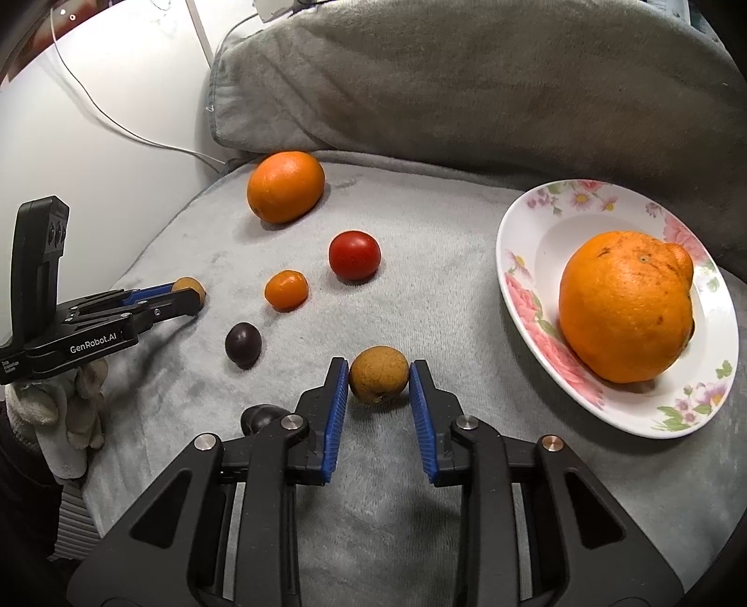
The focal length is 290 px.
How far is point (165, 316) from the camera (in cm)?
16.1
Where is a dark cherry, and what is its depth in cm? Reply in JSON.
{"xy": [242, 340], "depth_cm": 15.1}
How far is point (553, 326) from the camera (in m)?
0.118
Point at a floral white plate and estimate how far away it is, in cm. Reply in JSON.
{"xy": [543, 228], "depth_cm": 15.4}
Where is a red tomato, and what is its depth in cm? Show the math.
Position in the image: (354, 251)
Edge pixels: (328, 255), (380, 255)
Apparent size = 380 - 328 = 52 px
True size ≈ 3.2 cm
Depth = focal length × true size / apparent size = 290 × 3.2 / 52 = 17.8 cm
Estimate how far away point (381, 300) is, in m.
0.169
